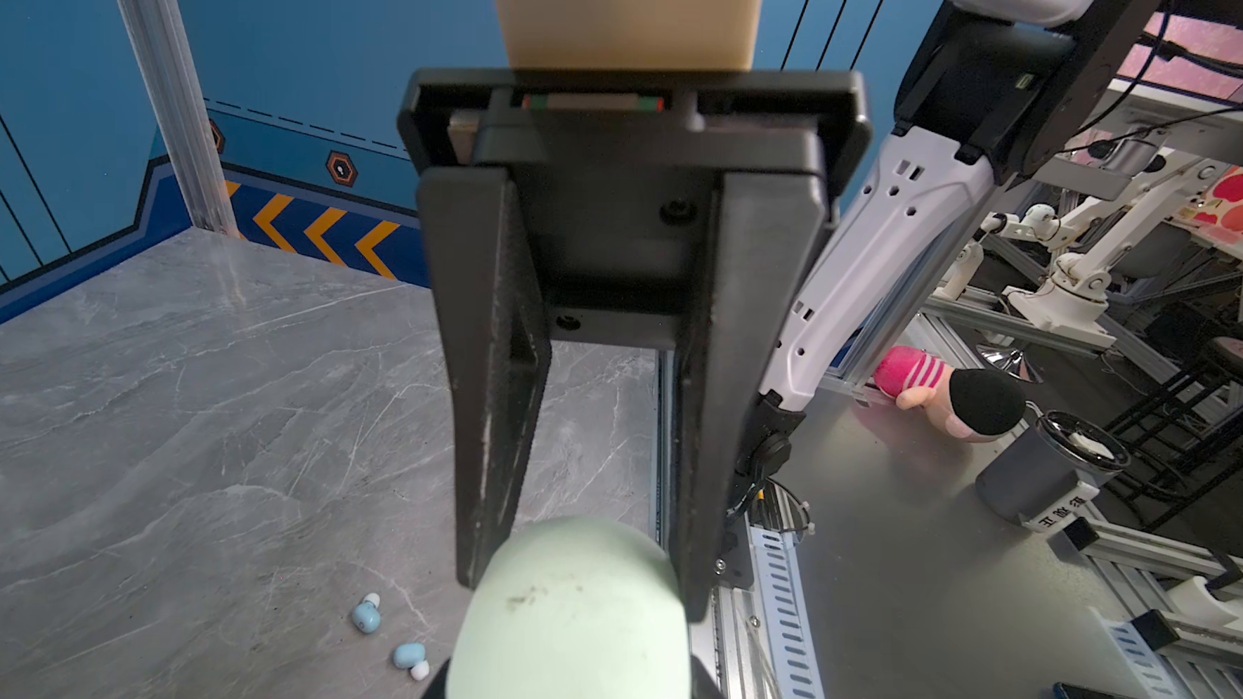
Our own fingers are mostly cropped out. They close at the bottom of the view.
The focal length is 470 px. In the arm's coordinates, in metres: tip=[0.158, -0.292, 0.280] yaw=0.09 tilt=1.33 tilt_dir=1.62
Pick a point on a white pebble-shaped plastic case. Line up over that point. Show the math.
White pebble-shaped plastic case: at (571, 657)
Spot straight below the gripper: (567, 685)
Offset right in the picture ≈ -0.003 m
Offset up in the picture ≈ -0.005 m (as if seen from straight overhead; perspective puts the point's pixel above the landing spot)
Picture right, in the arm's axes = (cos(yaw), sin(yaw)) = (cos(0.09), sin(0.09)) = (0.996, 0.090)
Picture up, in the arm's axes = (-sin(yaw), cos(yaw)) = (-0.090, 0.996)
Move = offset right · picture right + offset up · picture up = -0.003 · (0.996, 0.090) + (-0.005) · (-0.090, 0.996) = (-0.003, -0.005) m
Goal = tip + move = (0.158, -0.292) + (-0.003, -0.005) = (0.155, -0.297) m
Length of the move = √((-0.003)² + (-0.005)²) = 0.006 m
Already lined up (within 0.02 m)? 0.006 < 0.02, so yes
